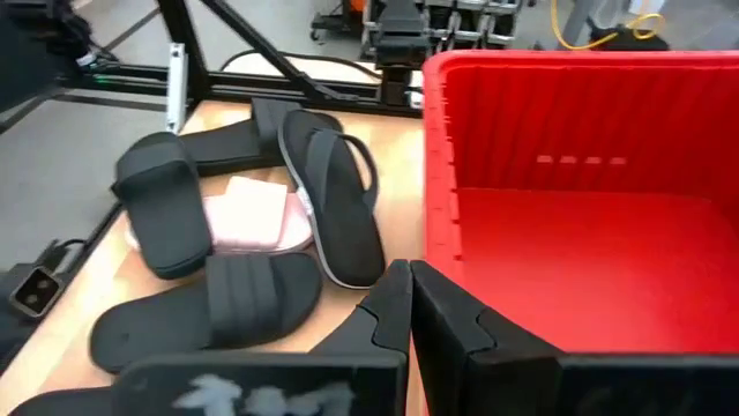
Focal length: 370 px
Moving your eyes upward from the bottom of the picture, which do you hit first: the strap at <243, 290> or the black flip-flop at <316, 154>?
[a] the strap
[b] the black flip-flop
a
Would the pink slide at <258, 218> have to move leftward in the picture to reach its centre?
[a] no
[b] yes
a
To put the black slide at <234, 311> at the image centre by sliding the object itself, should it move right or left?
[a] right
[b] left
a
